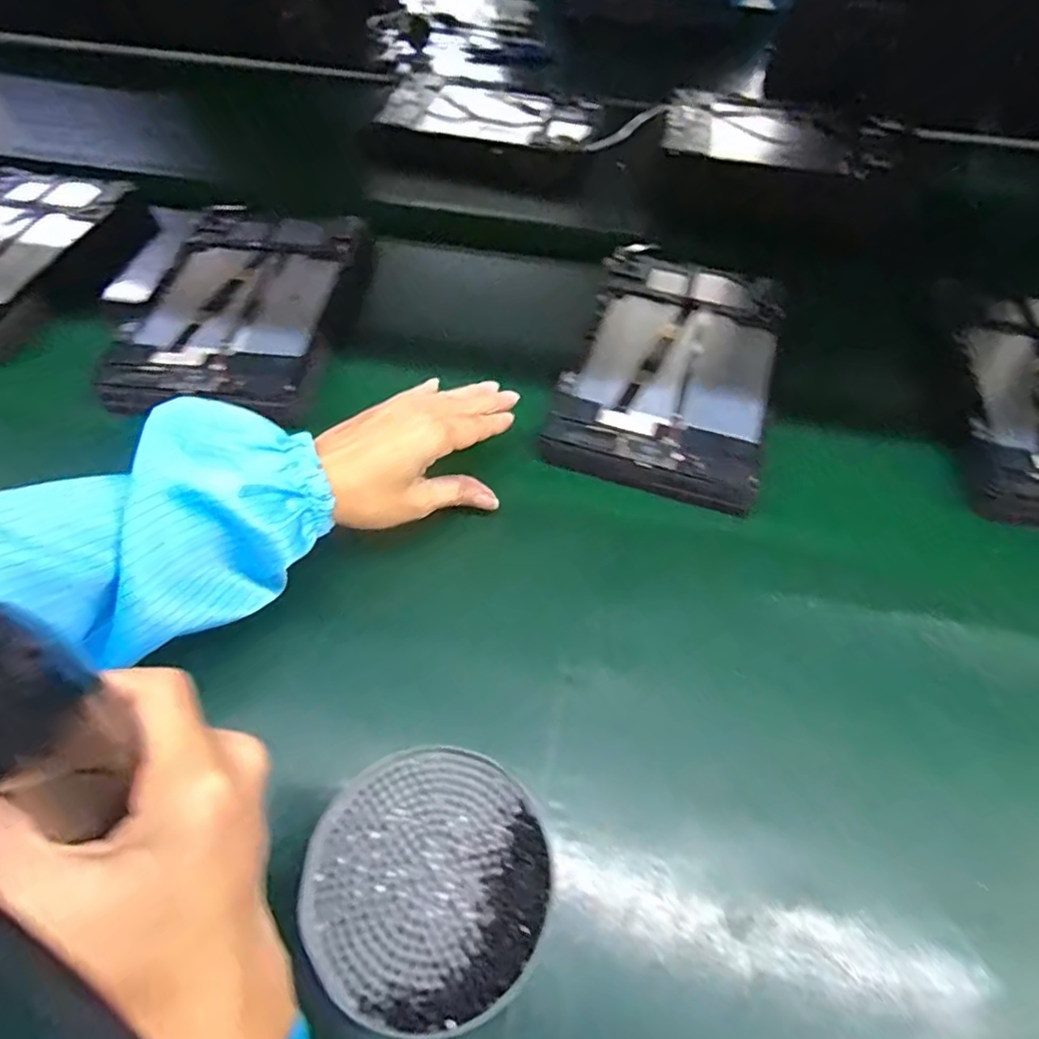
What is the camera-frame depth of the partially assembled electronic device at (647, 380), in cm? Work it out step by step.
Edges: (704, 267), (641, 489)
Physical size across the view ≈ 18.2 cm
Size in pixels = sqrt((704 - 641)^2 + (489 - 267)^2) = 231 px
Focal length ≈ 620 px
Depth = focal length * physical size / size in pixels = 620 * 18.2 / 231 = 48.8 cm
